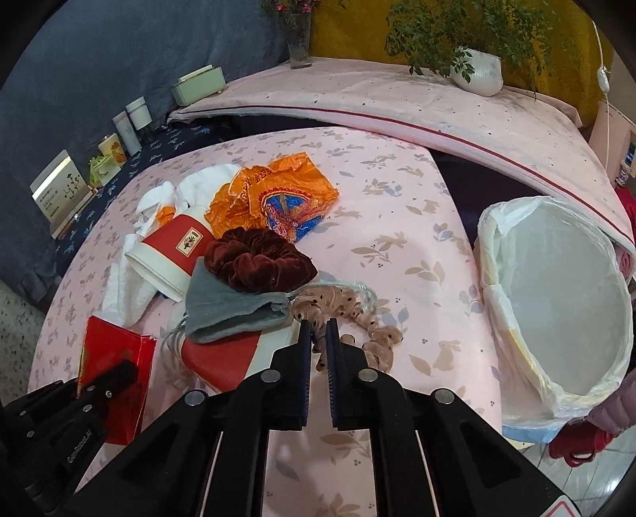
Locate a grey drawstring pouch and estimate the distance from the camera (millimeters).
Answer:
(230, 307), 148 millimeters

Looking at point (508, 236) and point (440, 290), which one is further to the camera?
point (508, 236)

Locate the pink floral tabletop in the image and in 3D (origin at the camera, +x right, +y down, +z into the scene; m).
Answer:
(398, 238), at (0.074, -0.027, 0.223)

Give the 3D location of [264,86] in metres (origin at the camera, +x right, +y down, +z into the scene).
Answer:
(-0.175, -0.575, 0.614)

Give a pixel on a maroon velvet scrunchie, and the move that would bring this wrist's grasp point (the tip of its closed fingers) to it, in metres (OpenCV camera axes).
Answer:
(258, 263), offset (-0.043, -0.039, 0.035)

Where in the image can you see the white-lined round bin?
(556, 302)

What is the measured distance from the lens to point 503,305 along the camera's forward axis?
0.15 metres

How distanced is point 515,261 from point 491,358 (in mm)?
223

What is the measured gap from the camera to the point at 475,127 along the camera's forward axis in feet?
0.96

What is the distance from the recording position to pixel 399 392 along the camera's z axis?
0.223 ft

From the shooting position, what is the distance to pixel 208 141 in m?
0.65

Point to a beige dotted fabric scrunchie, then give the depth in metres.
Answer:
(357,318), 0.177 metres

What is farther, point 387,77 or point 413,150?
point 387,77

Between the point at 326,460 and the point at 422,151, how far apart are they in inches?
15.47

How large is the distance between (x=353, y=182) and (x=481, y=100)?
49.7 cm

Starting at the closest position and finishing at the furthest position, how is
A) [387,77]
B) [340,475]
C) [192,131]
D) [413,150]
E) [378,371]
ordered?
[378,371] < [340,475] < [413,150] < [387,77] < [192,131]

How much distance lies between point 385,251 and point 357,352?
0.451 feet

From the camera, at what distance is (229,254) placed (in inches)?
6.82

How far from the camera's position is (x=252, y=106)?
0.48 metres

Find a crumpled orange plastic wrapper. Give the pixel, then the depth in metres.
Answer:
(278,198), 0.243 metres

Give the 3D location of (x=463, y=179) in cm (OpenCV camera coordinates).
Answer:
(24.6, -15.1, 35.1)

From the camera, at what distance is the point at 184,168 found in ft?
1.33

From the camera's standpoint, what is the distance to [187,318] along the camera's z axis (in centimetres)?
14.2
